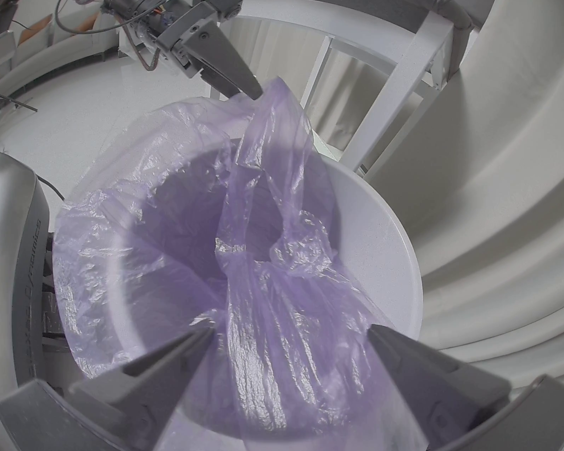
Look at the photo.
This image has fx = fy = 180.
Let me know whether the spot at column 339, row 210 is farther from the camera than 10 centimetres. (Y/N)
=> Y.
Estimate depth: the spot at column 353, row 148. No need to be exact.
=> 21 centimetres.
Give the depth of the spot at column 429, row 272 relative to the camera. No need to be exact.
=> 27 centimetres.
